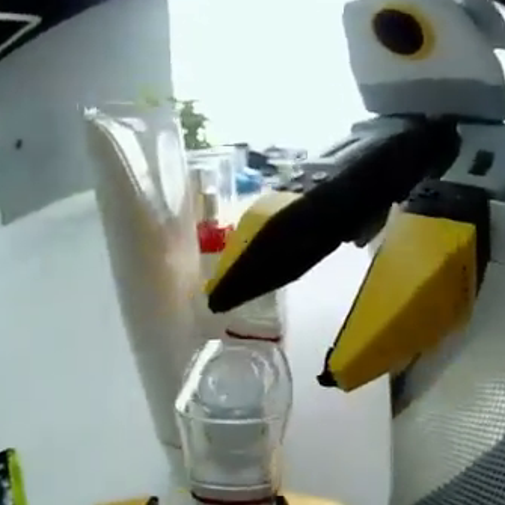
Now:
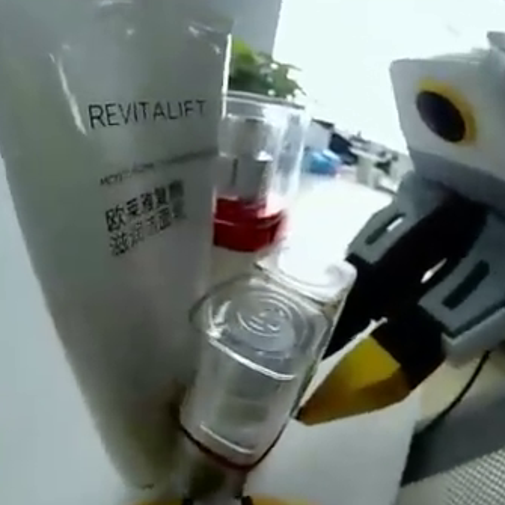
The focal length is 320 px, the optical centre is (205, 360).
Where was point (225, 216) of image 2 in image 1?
[202, 232]
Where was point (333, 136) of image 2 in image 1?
[249, 154]
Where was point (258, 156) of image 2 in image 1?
[206, 191]
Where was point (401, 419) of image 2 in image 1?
hidden
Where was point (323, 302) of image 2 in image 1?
moved
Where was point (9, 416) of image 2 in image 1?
[54, 448]
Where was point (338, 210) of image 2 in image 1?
hidden
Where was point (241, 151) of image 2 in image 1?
[197, 191]
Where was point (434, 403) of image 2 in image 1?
hidden
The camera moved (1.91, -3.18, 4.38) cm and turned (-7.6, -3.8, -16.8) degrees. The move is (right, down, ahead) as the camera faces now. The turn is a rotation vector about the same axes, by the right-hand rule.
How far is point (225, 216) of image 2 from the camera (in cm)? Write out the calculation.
Same point in image 1: (202, 232)
Lens distortion: too large to triangulate
Estimated depth: about 8.6 cm
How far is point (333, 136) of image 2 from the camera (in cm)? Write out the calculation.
Same point in image 1: (249, 154)
Lens distortion: too large to triangulate
Estimated depth: about 87.5 cm
